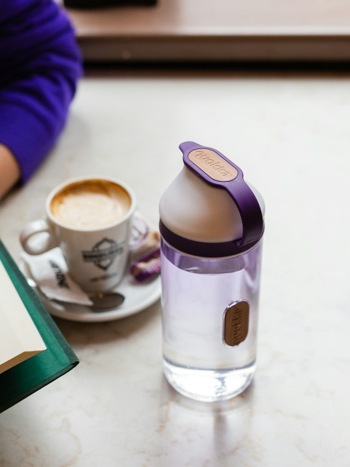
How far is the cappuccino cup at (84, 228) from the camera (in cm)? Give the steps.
Opposite edges: (131, 191), (71, 279)
Actual span across the line of sight ~ 13.6 cm
Apparent span = sqrt((131 - 71)**2 + (279 - 191)**2) = 107 px
Focal length ~ 530 px
Distance from the camera = focal length * actual span / apparent span = 530 * 13.6 / 107 = 67.4 cm
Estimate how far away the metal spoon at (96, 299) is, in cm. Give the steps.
Opposite edges: (28, 281), (125, 297)
Actual span across the line of sight ~ 12.6 cm
Apparent span = sqrt((125 - 28)**2 + (297 - 281)**2) = 98 px
Distance from the camera = focal length * actual span / apparent span = 530 * 12.6 / 98 = 68.1 cm
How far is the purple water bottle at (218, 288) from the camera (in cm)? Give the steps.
Opposite edges: (211, 147), (211, 402)
Actual span across the line of sight ~ 24.0 cm
Apparent span = 402 - 147 = 255 px
Distance from the camera = focal length * actual span / apparent span = 530 * 24.0 / 255 = 49.9 cm
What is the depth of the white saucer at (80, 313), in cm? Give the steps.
Opposite edges: (23, 273), (161, 287)
Actual span across the line of sight ~ 17.6 cm
Apparent span = sqrt((161 - 23)**2 + (287 - 273)**2) = 139 px
Distance from the camera = focal length * actual span / apparent span = 530 * 17.6 / 139 = 67.1 cm
